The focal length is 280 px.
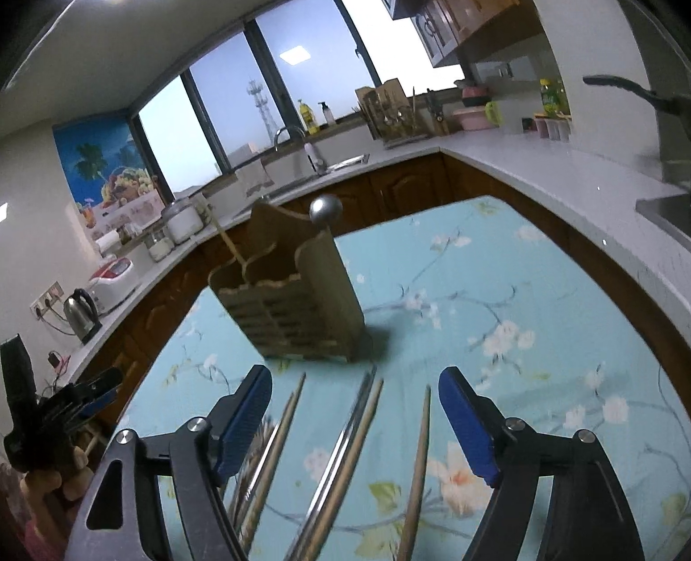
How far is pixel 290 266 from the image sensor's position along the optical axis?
12.49 inches

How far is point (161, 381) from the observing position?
0.407 meters

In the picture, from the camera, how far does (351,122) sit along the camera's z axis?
1542mm

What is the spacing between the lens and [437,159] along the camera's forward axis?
1121mm

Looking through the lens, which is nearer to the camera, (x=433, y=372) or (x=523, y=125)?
(x=433, y=372)

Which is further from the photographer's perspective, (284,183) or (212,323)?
(284,183)

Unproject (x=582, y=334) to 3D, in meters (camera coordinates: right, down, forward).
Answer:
(0.229, 0.048, 0.189)

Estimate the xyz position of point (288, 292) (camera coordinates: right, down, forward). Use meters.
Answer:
(-0.055, 0.011, 0.260)

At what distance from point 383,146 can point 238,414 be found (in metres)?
1.770

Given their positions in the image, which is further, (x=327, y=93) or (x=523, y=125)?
(x=327, y=93)

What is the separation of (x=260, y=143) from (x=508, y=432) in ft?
7.155

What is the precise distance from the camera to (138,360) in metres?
0.918

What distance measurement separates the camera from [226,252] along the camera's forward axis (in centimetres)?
148.9

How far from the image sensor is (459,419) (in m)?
0.082

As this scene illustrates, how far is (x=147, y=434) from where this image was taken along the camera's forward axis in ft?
0.962

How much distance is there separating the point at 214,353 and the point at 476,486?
0.426m

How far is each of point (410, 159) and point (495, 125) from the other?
0.596 meters

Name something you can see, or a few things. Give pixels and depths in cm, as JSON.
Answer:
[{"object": "wooden holder", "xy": [294, 302], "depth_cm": 26.7}]
